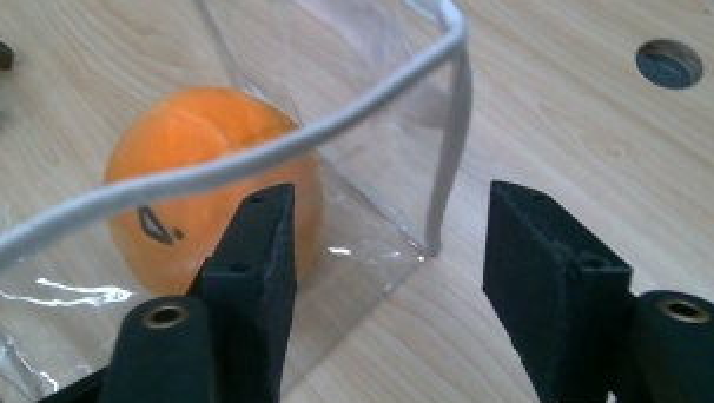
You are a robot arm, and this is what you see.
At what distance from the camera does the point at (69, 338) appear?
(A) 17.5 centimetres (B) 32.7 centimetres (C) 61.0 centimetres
B
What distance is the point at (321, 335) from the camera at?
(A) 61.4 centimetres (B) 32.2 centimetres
B
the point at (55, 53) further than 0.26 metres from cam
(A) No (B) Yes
B
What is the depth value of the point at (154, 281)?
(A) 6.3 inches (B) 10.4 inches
B
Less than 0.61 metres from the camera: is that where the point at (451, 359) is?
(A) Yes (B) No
A
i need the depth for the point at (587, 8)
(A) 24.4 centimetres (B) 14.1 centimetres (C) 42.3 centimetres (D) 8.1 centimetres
C
